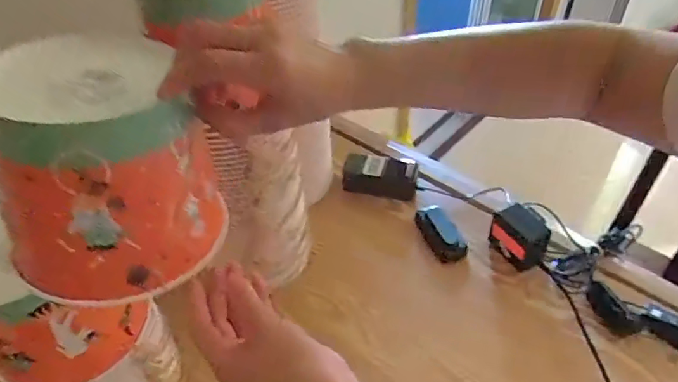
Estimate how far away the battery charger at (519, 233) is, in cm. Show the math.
Opposite edges: (493, 214), (542, 259)
Real size: about 10.1 cm
Apparent size = sqrt((542 - 493)^2 + (259 - 214)^2) = 67 px
Focal length: about 490 px
Distance from the camera = focal length * real size / apparent size = 490 * 10.1 / 67 = 73.9 cm
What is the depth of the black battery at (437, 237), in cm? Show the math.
Opposite edges: (423, 208), (458, 260)
Real size: about 10.2 cm
Apparent size = sqrt((458 - 423)^2 + (260 - 208)^2) = 63 px
Distance from the camera = focal length * real size / apparent size = 490 * 10.2 / 63 = 79.3 cm
